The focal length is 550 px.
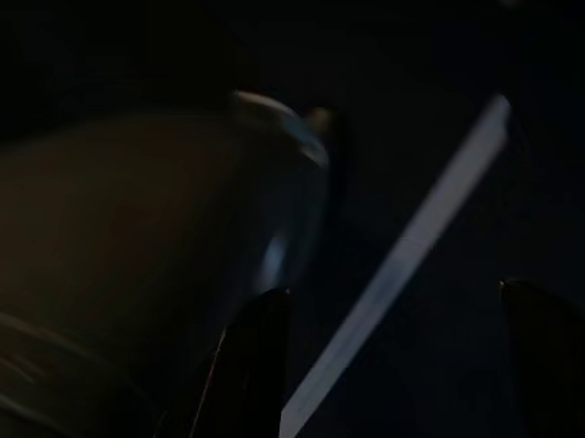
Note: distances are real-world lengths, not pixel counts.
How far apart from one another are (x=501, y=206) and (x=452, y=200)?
0.06 m

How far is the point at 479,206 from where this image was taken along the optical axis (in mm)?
616

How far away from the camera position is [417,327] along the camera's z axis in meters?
0.65

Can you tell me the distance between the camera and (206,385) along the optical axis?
78 mm

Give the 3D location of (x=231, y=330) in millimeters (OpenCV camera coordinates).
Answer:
(-9, 18, 89)

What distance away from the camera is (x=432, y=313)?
2.106 ft

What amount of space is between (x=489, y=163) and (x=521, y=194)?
5.6 centimetres

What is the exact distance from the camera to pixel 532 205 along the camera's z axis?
617 millimetres

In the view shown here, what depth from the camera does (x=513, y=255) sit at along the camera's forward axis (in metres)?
0.63

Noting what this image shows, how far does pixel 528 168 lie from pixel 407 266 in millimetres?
179

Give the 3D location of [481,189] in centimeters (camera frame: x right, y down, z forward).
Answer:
(21.6, -3.4, 61.1)

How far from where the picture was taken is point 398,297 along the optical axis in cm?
63.9

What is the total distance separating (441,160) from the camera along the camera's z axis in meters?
0.61

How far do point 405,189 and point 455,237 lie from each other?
8.3cm

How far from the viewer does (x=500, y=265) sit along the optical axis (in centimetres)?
63.1

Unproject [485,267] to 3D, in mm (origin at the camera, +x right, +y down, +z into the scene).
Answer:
(228, 58, 632)
